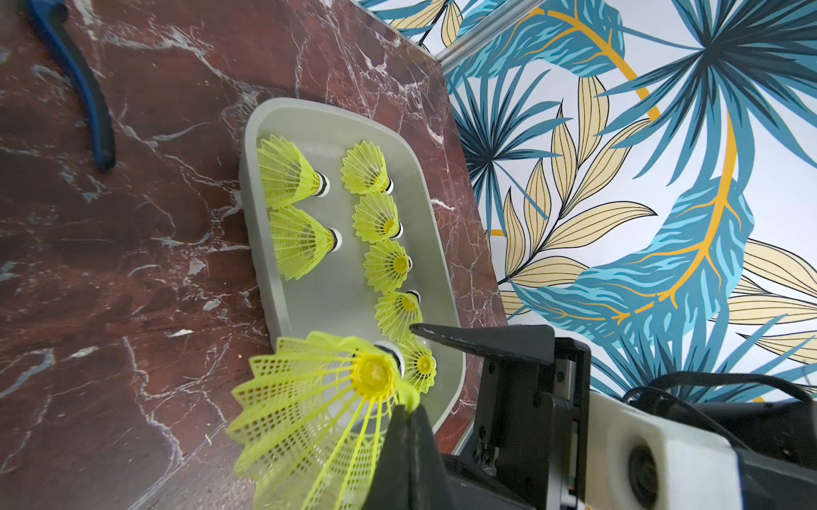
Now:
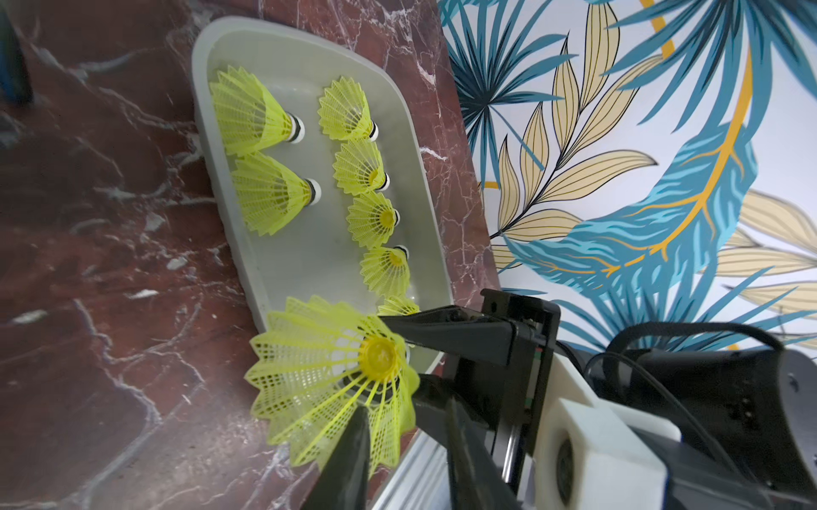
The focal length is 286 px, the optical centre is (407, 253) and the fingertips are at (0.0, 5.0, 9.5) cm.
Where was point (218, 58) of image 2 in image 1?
[263, 129]
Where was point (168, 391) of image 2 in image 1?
[192, 430]
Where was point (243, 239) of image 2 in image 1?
[275, 282]
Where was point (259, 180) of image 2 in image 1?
[288, 229]
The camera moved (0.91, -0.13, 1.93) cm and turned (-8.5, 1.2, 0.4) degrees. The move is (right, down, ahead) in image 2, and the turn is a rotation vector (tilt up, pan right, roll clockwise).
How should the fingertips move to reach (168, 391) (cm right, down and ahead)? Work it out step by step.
Same point in image 1: (192, 430)
Lens distortion: small
Corrected for the turn = (192, 430) rotated by (8.5, -1.2, -0.4) degrees = (200, 379)
Parallax in x = 200 - 168 = 32 px
Pixels from centre = 200 - 407 = -207 px
Depth = (focal length * move right - pixels from centre * move ahead) / parallax = (286 * 0.91 - (-207) * 1.93) / 32 = (260.26 - (-399.51)) / 32 = 659.77 / 32 = 20.6 cm
Right of the camera ~ -17.3 cm
Down from the camera ~ 9.3 cm
Offset = (right, down, depth) - fingertips = (-17.3, 9.3, 20.6) - (0.0, 5.0, 9.5) = (-17.3, 4.3, 11.1) cm
Between the fingers? no
